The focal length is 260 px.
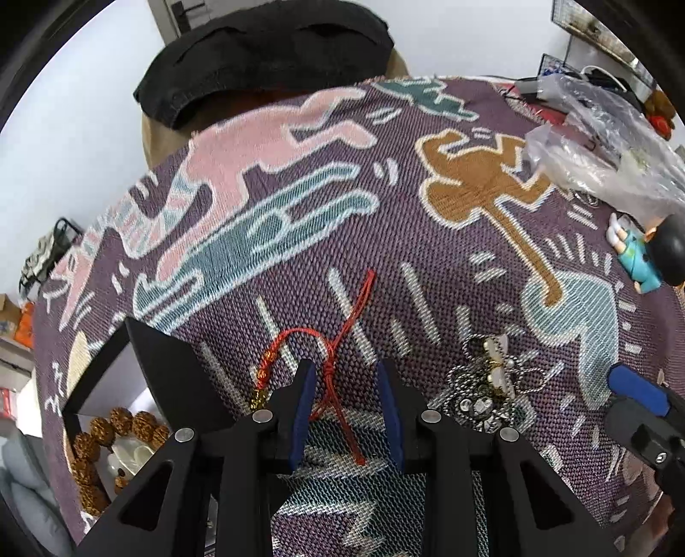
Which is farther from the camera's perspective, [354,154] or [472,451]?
[354,154]

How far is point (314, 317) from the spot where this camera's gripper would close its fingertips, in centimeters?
3.7

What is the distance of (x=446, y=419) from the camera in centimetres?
7.4

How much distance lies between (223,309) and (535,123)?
42.5 centimetres

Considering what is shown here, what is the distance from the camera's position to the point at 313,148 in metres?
0.218

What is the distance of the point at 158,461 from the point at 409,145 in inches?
10.70

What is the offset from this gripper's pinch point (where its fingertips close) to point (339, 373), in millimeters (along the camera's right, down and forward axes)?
(-3, 6, 9)

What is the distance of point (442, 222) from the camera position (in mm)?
173

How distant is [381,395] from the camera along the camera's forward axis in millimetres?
102

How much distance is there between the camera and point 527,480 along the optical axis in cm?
4.7

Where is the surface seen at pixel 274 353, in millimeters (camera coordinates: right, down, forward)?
(-40, 32, 144)

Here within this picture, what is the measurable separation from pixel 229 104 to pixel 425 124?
31.7 centimetres

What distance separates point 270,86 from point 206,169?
25.7 centimetres

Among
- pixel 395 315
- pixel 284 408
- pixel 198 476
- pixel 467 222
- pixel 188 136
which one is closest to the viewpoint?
pixel 198 476

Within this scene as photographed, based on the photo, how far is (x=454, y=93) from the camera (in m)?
0.243

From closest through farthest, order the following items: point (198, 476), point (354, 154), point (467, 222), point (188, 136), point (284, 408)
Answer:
point (198, 476)
point (284, 408)
point (467, 222)
point (354, 154)
point (188, 136)

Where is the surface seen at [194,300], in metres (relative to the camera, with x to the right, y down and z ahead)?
(-0.107, 0.002, 0.166)

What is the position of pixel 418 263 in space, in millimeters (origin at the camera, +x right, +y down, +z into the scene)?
(47, -22, 161)

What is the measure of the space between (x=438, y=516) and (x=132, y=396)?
0.645ft

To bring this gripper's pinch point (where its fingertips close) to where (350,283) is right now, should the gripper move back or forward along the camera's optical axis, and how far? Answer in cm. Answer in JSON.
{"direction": "forward", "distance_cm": 3.0}

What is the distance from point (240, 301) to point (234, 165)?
5.81 inches

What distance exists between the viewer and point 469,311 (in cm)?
14.6

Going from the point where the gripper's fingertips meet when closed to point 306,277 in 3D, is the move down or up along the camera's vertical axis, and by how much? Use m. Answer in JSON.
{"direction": "up", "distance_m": 0.048}

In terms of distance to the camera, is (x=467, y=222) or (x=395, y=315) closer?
(x=395, y=315)

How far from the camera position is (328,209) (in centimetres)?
18.4

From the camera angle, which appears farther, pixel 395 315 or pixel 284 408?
pixel 395 315

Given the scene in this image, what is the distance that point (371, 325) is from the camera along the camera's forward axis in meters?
0.149
